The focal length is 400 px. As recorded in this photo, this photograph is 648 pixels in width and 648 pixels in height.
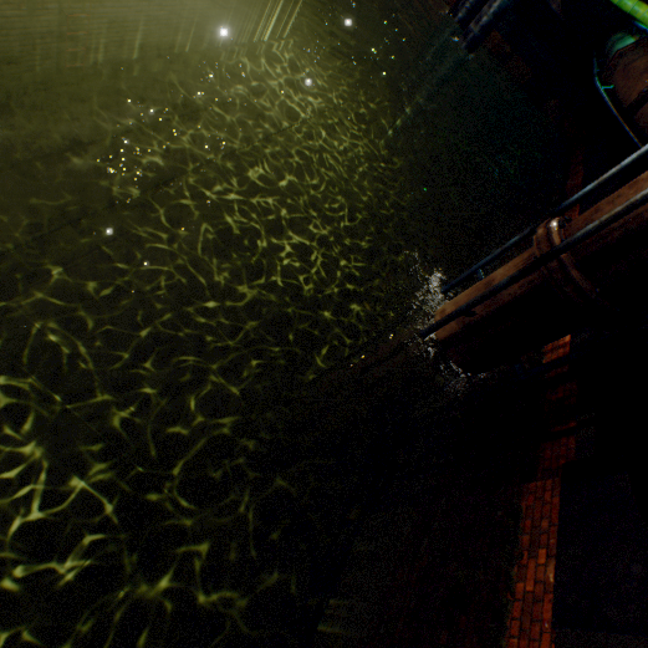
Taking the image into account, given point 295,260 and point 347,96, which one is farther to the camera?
point 347,96

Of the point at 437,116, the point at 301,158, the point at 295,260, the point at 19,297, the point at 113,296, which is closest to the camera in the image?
the point at 19,297

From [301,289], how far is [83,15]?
649cm

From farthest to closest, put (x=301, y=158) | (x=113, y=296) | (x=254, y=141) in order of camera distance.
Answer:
(x=301, y=158) > (x=254, y=141) > (x=113, y=296)

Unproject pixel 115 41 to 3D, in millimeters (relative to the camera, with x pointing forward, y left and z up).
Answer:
(8297, 4304, 5793)

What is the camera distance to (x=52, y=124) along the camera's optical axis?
7624 mm

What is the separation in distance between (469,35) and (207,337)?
12.6m

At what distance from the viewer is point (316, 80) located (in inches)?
585

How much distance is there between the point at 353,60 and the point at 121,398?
54.9 ft

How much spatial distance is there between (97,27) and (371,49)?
1258cm

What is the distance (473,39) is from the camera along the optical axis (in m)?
12.9

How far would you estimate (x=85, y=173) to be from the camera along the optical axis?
25.8 feet

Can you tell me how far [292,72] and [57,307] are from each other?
11.5 meters

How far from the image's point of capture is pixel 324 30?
661 inches

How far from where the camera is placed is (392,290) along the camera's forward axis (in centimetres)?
1155

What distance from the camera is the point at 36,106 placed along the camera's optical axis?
24.4ft

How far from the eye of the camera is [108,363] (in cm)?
672

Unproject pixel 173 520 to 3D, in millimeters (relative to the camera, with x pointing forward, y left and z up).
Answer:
(6016, 2327, -3036)

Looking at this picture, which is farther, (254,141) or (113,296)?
(254,141)

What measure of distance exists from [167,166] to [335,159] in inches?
254

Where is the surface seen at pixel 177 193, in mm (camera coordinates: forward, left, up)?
(9132, 3360, 2972)

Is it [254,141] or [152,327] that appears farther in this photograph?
[254,141]

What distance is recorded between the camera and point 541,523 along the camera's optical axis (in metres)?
4.10
